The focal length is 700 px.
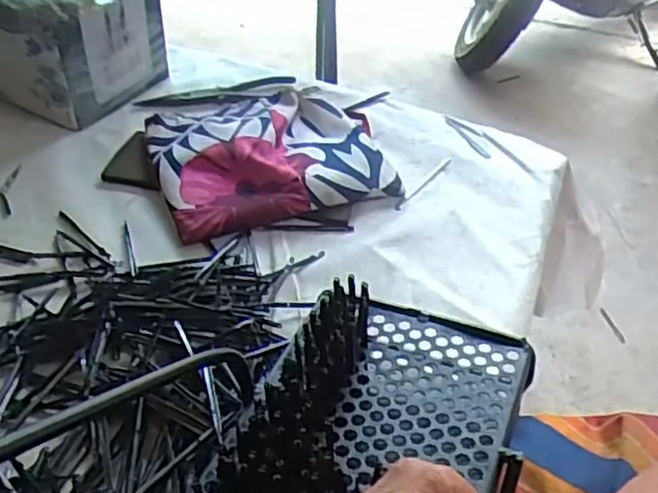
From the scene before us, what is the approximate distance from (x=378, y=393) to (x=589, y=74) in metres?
2.232

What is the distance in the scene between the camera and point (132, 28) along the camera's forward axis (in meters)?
0.837

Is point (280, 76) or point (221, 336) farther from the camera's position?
point (280, 76)

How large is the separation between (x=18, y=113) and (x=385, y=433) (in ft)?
2.152

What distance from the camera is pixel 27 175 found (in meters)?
0.732

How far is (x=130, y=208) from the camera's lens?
0.697m

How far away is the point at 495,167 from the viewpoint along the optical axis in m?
0.762

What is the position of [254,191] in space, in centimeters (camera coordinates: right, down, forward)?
(-7.2, -5.3, 67.4)

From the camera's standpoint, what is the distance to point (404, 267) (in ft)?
2.045

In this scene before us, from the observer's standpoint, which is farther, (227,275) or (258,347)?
(227,275)

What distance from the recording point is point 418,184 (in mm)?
739

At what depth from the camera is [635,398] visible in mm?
1235

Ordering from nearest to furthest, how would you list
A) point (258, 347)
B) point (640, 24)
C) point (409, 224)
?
point (258, 347) → point (409, 224) → point (640, 24)

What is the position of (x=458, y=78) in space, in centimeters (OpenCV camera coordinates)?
(42.9, -55.8, 232.6)

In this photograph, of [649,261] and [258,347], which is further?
[649,261]

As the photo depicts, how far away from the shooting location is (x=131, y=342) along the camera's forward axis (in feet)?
1.761

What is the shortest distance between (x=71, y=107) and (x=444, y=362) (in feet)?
1.856

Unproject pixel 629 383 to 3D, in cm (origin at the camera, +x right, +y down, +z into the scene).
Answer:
(54.0, 24.5, 125.9)

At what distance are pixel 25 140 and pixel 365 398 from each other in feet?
1.854

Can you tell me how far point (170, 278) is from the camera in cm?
59.5

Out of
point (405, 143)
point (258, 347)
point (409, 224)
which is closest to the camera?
point (258, 347)

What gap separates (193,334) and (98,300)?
0.313 ft

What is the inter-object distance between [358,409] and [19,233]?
1.335 ft
